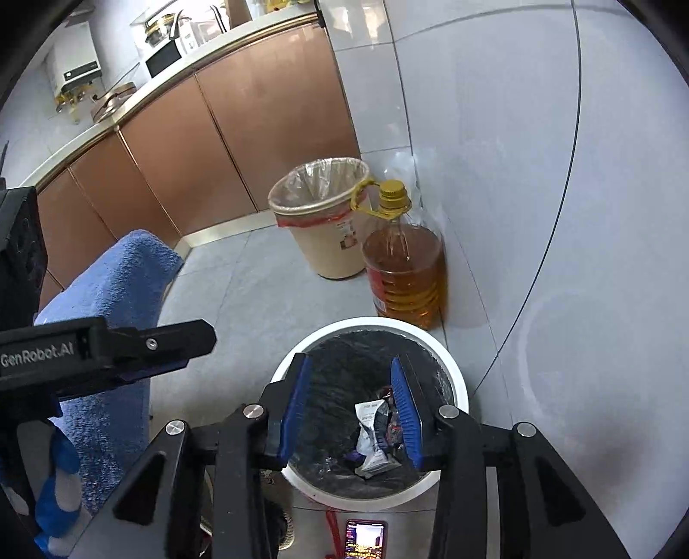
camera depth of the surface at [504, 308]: 23 centimetres
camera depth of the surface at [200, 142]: 74 centimetres
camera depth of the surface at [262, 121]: 71 centimetres
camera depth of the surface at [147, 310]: 26 centimetres
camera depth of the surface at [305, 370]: 11 centimetres
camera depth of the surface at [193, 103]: 62 centimetres
